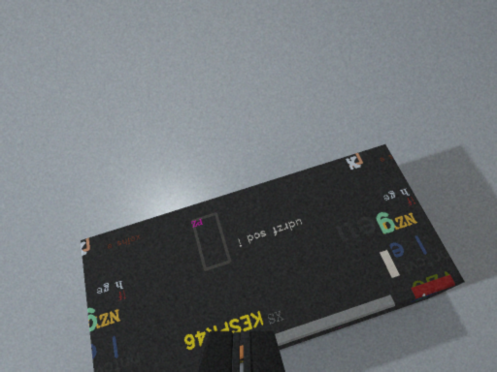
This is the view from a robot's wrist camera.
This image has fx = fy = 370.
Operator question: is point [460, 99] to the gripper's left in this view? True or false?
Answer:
False.
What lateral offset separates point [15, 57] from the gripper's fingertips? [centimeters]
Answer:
18.5 cm to the left.
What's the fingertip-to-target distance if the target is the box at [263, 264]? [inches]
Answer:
About 2.9 in.
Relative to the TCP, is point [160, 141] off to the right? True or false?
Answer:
False.
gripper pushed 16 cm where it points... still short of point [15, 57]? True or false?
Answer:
True.
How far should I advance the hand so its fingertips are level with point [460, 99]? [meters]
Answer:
About 0.173 m.
